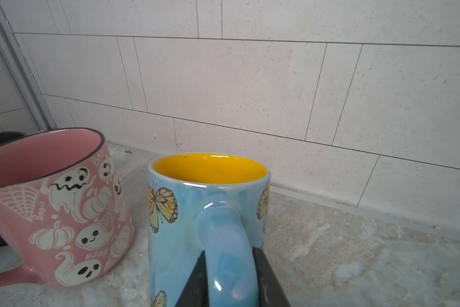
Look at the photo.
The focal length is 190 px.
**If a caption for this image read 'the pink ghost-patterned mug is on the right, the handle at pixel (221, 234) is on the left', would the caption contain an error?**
Yes

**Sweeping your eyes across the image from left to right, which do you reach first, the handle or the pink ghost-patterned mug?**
The pink ghost-patterned mug

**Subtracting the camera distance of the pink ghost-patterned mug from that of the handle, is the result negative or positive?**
Negative

